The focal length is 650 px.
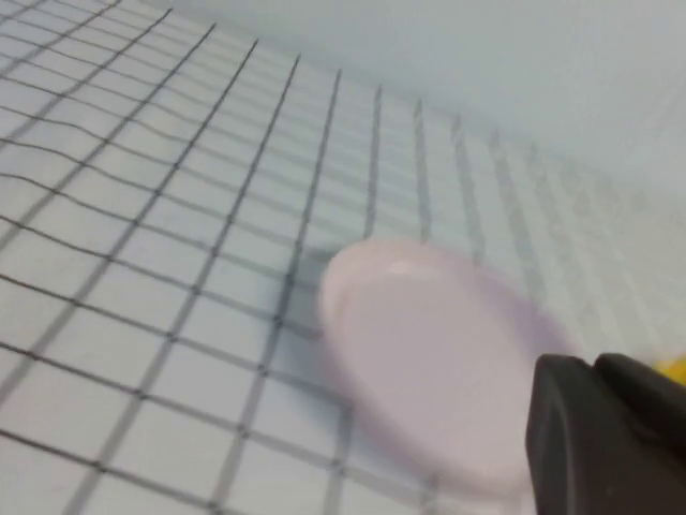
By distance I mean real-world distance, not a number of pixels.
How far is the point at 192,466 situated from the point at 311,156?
0.323 meters

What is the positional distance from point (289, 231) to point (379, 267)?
0.213 ft

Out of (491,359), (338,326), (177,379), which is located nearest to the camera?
(177,379)

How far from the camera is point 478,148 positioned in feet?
2.251

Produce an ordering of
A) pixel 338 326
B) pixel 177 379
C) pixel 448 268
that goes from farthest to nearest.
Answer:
pixel 448 268 → pixel 338 326 → pixel 177 379

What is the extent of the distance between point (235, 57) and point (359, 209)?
0.874 feet

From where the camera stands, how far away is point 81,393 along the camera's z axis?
270mm

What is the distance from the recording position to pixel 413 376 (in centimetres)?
35.9

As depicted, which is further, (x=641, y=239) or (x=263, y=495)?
(x=641, y=239)

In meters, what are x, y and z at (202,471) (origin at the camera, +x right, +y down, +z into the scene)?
(-0.055, 0.083, 0.262)

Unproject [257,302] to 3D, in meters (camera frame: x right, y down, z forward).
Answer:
(-0.045, 0.020, 0.360)

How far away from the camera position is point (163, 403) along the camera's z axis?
0.281 metres

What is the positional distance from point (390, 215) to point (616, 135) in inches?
14.75

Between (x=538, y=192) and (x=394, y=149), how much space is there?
0.158m

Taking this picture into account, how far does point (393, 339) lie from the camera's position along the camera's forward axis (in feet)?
1.235

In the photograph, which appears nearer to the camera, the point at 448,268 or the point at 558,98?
the point at 448,268

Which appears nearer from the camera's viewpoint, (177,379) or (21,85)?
(177,379)

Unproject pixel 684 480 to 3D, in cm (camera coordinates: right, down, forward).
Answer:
(3.9, 2.4, 7.4)

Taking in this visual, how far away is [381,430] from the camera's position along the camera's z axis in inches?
12.46

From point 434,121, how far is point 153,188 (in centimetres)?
37.9

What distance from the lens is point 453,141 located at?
26.66 inches

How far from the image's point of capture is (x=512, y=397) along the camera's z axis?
379 mm

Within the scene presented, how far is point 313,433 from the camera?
0.301m
